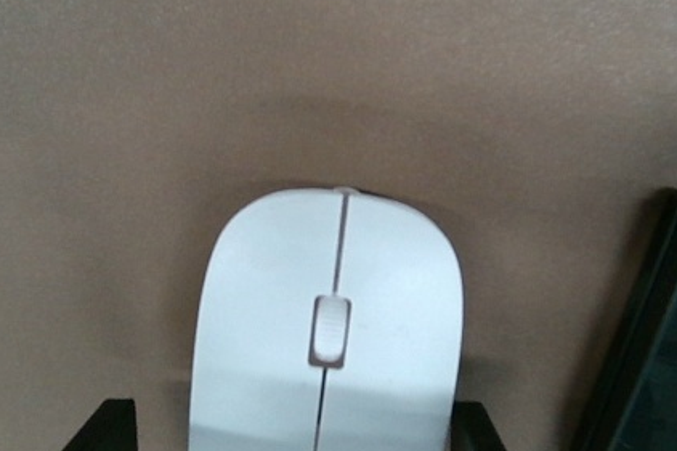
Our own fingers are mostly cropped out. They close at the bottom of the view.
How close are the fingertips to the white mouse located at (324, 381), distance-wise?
Distance is 0.045 m.

